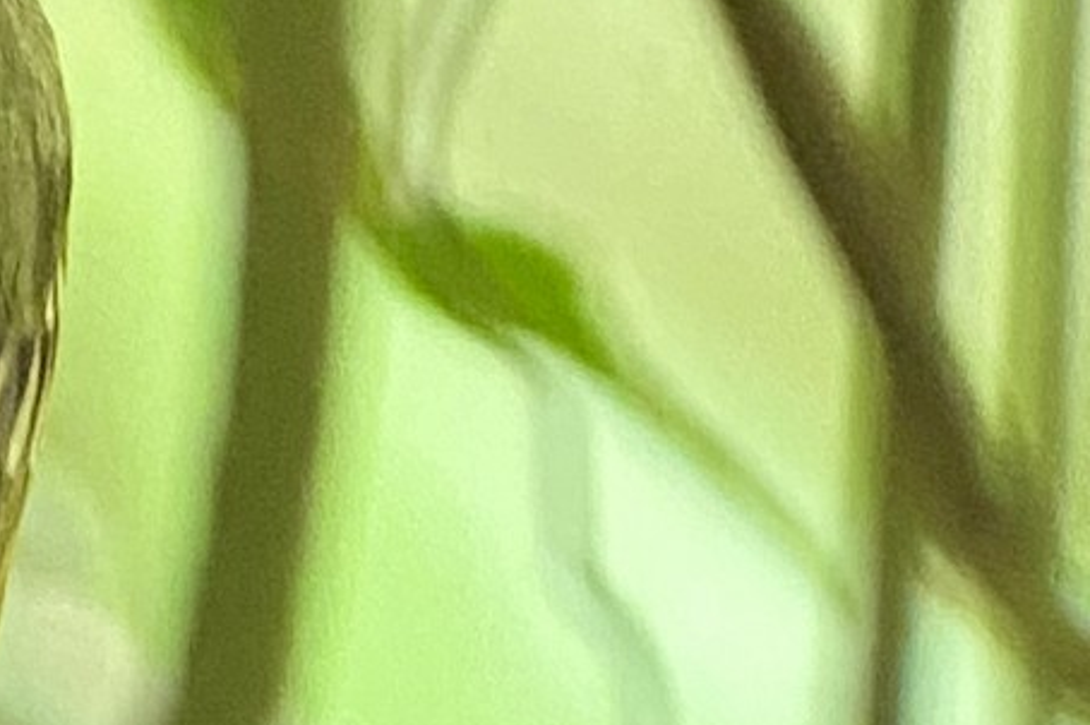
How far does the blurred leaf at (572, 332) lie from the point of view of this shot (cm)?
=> Around 34.1cm.
